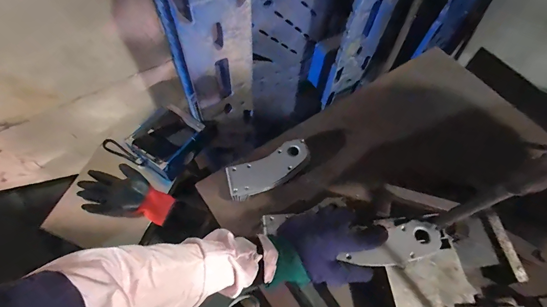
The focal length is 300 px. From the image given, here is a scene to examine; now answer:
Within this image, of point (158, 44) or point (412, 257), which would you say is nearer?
point (412, 257)

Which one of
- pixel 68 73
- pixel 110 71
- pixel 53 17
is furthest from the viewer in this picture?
pixel 53 17

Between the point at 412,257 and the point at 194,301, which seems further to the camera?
the point at 412,257

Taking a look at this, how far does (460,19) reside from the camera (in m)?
1.083

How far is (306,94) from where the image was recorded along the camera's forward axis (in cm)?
110.7

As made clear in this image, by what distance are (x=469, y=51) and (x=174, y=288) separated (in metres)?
1.431

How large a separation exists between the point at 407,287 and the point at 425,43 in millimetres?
915

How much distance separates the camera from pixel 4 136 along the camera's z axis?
0.664 metres

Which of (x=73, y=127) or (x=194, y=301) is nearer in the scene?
(x=194, y=301)

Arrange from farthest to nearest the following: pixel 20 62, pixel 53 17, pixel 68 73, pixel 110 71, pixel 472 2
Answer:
1. pixel 472 2
2. pixel 53 17
3. pixel 110 71
4. pixel 68 73
5. pixel 20 62

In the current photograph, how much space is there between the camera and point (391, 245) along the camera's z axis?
0.456 metres

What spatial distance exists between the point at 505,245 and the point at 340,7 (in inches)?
27.11

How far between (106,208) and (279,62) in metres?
0.630

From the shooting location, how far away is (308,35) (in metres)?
0.903

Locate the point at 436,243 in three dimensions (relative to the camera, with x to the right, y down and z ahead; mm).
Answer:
(250, 138, 466)

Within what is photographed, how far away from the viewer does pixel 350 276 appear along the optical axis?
1.394ft

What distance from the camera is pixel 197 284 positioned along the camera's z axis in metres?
0.349

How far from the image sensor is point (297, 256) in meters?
0.438

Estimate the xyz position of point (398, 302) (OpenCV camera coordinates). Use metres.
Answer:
(0.176, 0.210, 0.427)

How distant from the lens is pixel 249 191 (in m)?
0.600

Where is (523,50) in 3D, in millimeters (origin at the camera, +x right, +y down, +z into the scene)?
(934, -384, 1133)

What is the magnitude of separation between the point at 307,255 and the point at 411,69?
60.2 centimetres

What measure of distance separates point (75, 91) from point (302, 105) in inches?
28.31
